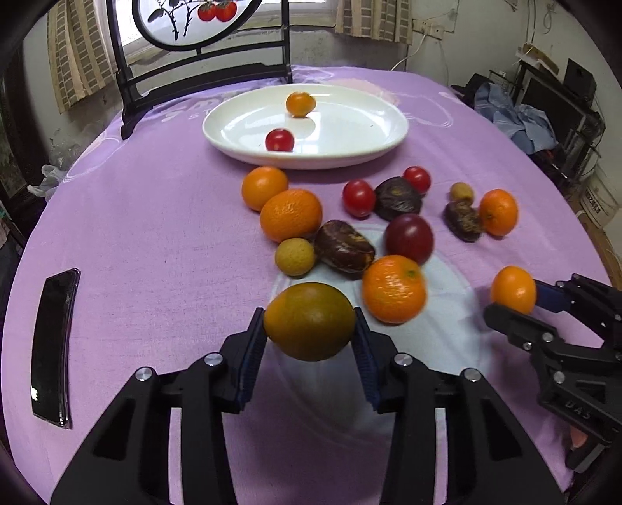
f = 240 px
Of the point at 450,333 and the point at 172,379, the camera is farther from the point at 450,333.
Looking at the point at 399,162 and the point at 413,318, the camera sits closer to the point at 413,318.
From the lens, the point at 227,95 is about thirty-seven centimetres away.
Ranking the point at 469,114 and the point at 182,294 by depth, the farther comes out as the point at 469,114.
